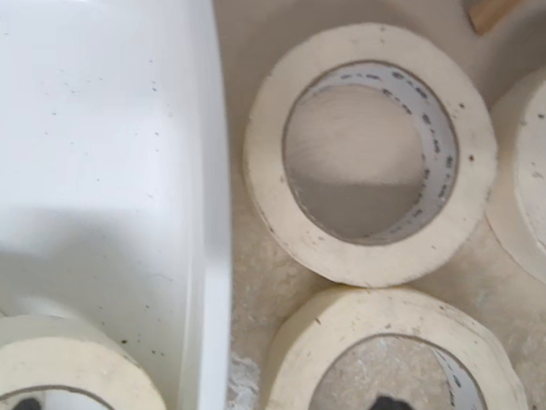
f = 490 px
Would the cream masking-tape roll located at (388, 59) get closer to the centre if the camera's view shifted left?
Answer:
No.
If a marble started at the cream masking-tape roll and rolled straight toward the left edge of the photo, would it cross the photo's centre line?
Answer:
Yes.
